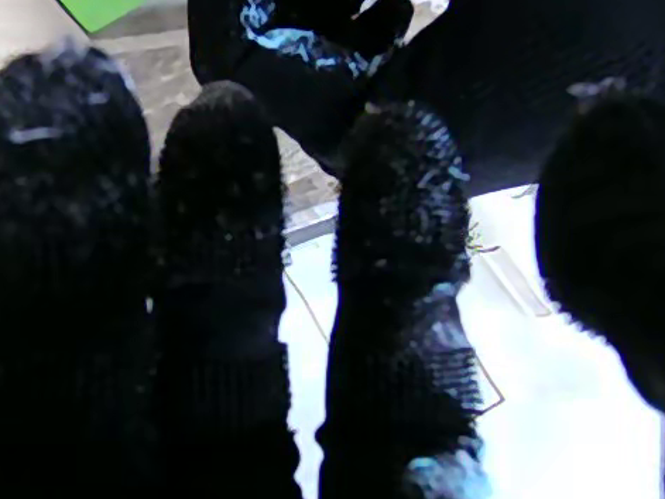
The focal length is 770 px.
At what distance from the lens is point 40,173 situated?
0.08 m

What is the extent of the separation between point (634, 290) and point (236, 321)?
0.157 ft

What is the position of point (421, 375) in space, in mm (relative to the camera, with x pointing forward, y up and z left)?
(115, -18, -12)

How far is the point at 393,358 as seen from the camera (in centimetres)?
11.4

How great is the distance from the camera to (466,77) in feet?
0.65

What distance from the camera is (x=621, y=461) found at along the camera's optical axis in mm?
664

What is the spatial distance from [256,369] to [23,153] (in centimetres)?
4.5

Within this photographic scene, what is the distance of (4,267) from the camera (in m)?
0.08

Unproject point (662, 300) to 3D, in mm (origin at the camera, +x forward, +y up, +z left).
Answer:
(83, -5, -31)

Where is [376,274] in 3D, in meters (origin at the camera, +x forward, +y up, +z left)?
(0.114, -0.004, -0.006)

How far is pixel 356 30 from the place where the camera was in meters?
0.23

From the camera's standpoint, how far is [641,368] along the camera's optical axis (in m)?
0.09

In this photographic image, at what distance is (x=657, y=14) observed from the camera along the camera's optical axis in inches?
7.82

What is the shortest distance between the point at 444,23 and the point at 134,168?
13.3 cm

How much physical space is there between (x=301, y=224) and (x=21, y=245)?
55.3 cm

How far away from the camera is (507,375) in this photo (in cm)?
65.6

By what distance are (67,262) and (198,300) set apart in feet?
0.08
